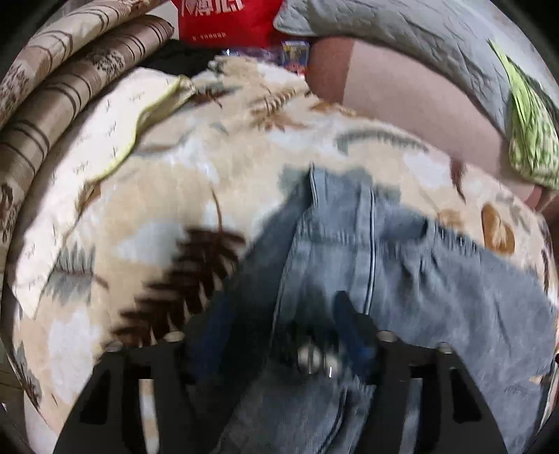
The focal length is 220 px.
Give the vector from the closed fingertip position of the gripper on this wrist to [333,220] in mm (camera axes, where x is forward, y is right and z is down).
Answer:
(44, 46, -51)

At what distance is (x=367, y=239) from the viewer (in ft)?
0.540

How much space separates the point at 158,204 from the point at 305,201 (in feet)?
0.425

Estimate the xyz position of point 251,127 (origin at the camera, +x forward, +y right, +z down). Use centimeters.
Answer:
(26.3, -3.7, -15.3)

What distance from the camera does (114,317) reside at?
112 mm

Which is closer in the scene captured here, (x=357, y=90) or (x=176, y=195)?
(x=176, y=195)

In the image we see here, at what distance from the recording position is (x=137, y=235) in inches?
5.42

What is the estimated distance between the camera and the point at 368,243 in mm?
162

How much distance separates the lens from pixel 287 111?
0.319 m

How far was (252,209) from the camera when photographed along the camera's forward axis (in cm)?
19.6

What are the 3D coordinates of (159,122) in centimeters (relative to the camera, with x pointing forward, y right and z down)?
(28.5, -20.3, -20.0)

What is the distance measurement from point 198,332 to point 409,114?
0.505 m

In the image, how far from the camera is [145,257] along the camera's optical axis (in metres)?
0.139

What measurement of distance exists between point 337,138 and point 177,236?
0.816 feet

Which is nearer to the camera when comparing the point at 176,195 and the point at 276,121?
the point at 176,195

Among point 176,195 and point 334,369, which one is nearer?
point 334,369

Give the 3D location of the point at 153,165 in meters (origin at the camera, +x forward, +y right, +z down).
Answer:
(0.154, -0.107, -0.064)

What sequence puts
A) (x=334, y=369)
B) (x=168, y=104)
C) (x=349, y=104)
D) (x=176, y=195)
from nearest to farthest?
1. (x=334, y=369)
2. (x=176, y=195)
3. (x=168, y=104)
4. (x=349, y=104)

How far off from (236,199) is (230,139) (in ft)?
0.279

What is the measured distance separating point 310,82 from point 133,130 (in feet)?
1.218

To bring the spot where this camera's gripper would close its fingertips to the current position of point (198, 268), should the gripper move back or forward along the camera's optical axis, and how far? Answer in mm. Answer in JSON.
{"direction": "forward", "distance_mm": 30}

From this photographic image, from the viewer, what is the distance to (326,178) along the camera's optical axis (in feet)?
0.690

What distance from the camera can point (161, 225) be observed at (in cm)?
15.0

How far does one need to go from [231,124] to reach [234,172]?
7.7 cm

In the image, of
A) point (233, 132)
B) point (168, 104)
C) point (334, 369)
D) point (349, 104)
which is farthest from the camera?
point (349, 104)

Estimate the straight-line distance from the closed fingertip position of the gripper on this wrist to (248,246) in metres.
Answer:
0.059

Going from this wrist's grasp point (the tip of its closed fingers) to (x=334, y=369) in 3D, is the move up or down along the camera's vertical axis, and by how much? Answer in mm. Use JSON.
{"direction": "down", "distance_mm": 41}
